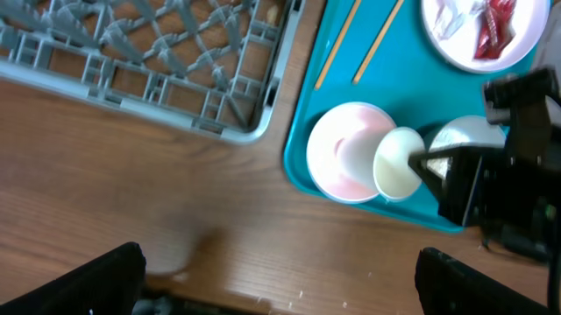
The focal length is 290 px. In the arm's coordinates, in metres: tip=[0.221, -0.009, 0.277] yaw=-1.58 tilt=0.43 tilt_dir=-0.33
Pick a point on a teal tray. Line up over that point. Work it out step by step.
Teal tray: at (425, 92)
Where the gripper would land: (249, 173)
Offset right in the image ≈ 0.245 m
Offset up in the image ≈ 0.114 m
Image right, in the arm's axes = (cos(yaw), sin(yaw)) = (cos(-1.58), sin(-1.58)) = (-0.009, -1.000)
Image up, in the arm's axes = (-sin(yaw), cos(yaw)) = (1.000, -0.009)
Move = offset right * image right + offset up * image up = 0.245 * (-0.009, -1.000) + 0.114 * (1.000, -0.009) = (0.112, -0.246) m
Goal = tip + move = (0.221, -0.009) + (0.112, -0.246) = (0.333, -0.255) m
Length of the move = sqrt(0.112^2 + (-0.246)^2) = 0.270 m
Lined up before the move (within 0.02 m)? 0.270 >= 0.02, so no
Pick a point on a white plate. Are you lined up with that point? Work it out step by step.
White plate: at (457, 47)
Where the gripper would land: (249, 173)
Offset right in the image ≈ 0.284 m
Offset up in the image ≈ 0.177 m
Image right, in the arm's axes = (cos(yaw), sin(yaw)) = (cos(-1.58), sin(-1.58)) = (-0.009, -1.000)
Image up, in the arm's axes = (-sin(yaw), cos(yaw)) = (1.000, -0.009)
Move = offset right * image right + offset up * image up = 0.284 * (-0.009, -1.000) + 0.177 * (1.000, -0.009) = (0.174, -0.286) m
Goal = tip + move = (0.221, -0.009) + (0.174, -0.286) = (0.395, -0.295) m
Length of the move = sqrt(0.174^2 + (-0.286)^2) = 0.335 m
Lined up (within 0.02 m)? 0.335 >= 0.02, so no
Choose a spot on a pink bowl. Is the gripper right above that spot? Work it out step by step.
Pink bowl: at (355, 116)
Where the gripper would land: (249, 173)
Offset right in the image ≈ 0.127 m
Offset up in the image ≈ 0.074 m
Image right, in the arm's axes = (cos(yaw), sin(yaw)) = (cos(-1.58), sin(-1.58)) = (-0.009, -1.000)
Image up, in the arm's axes = (-sin(yaw), cos(yaw)) = (1.000, -0.009)
Move = offset right * image right + offset up * image up = 0.127 * (-0.009, -1.000) + 0.074 * (1.000, -0.009) = (0.073, -0.128) m
Goal = tip + move = (0.221, -0.009) + (0.073, -0.128) = (0.294, -0.137) m
Length of the move = sqrt(0.073^2 + (-0.128)^2) = 0.147 m
Lined up (within 0.02 m)? 0.147 >= 0.02, so no
